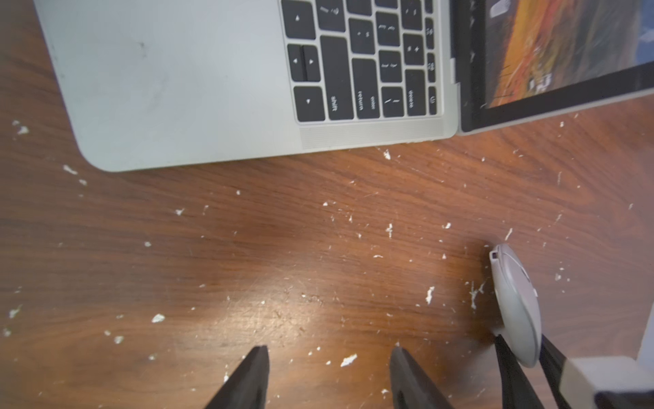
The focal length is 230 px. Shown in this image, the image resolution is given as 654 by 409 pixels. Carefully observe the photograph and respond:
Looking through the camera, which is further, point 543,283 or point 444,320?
point 543,283

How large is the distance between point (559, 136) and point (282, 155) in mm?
350

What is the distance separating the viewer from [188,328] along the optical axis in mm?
126

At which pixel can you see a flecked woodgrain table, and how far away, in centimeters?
[282,247], 14.7 centimeters

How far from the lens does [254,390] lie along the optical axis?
74 mm

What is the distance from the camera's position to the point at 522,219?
26.7cm

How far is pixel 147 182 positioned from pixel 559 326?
1.597 ft

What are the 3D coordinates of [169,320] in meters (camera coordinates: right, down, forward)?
(-0.084, 0.052, 0.122)

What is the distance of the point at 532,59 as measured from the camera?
13.4 cm

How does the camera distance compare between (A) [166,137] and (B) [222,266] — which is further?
(B) [222,266]

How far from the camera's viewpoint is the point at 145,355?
118 mm

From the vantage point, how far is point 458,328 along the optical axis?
9.26 inches

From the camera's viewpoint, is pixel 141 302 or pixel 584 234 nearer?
pixel 141 302

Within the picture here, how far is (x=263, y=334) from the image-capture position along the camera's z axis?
0.478 ft

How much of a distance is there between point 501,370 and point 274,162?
11.13 inches

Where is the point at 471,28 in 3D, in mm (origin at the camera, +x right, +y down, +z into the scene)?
(92, -112, 146)

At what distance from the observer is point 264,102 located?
127mm

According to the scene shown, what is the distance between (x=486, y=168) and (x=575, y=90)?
0.112 m
